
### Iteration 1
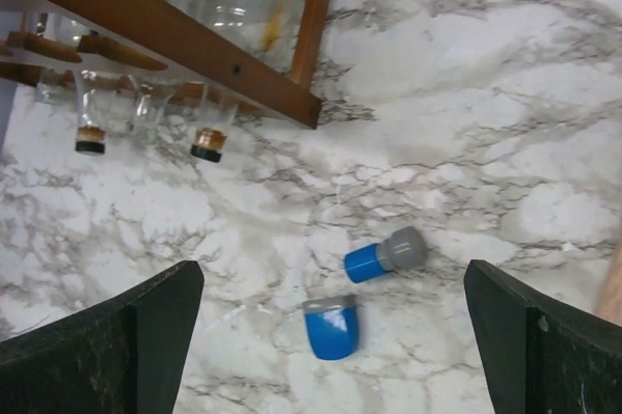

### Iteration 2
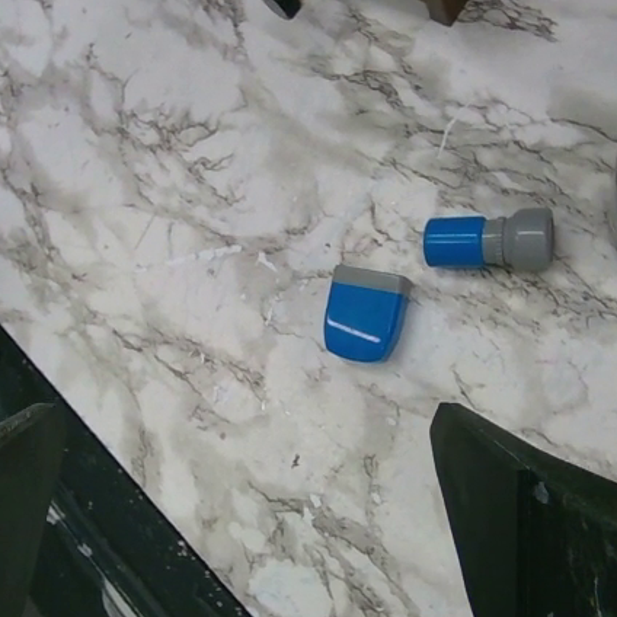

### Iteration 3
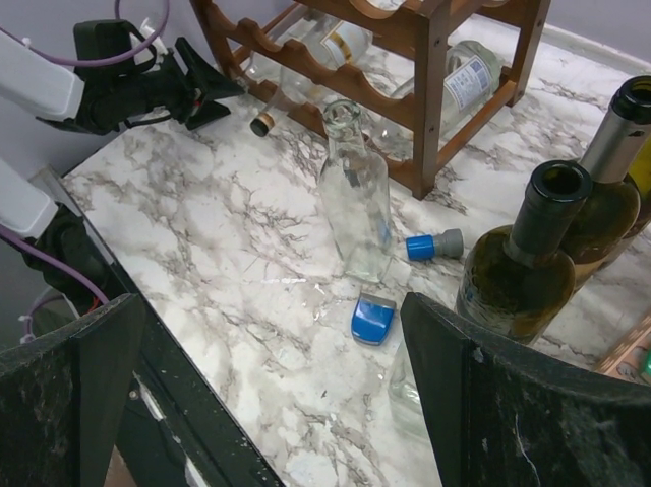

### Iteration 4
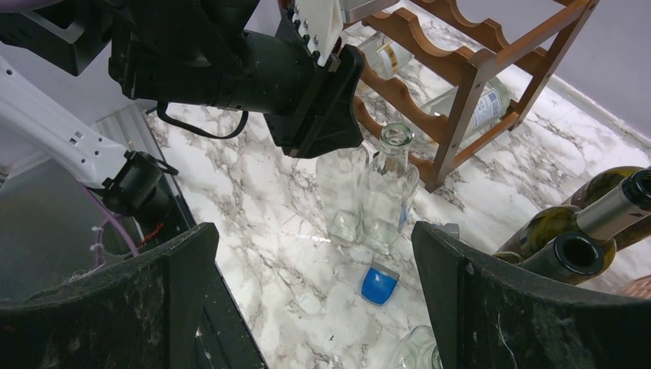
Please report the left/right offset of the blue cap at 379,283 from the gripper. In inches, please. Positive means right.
3.1
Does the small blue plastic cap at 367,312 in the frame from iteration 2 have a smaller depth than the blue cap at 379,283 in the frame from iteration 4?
Yes
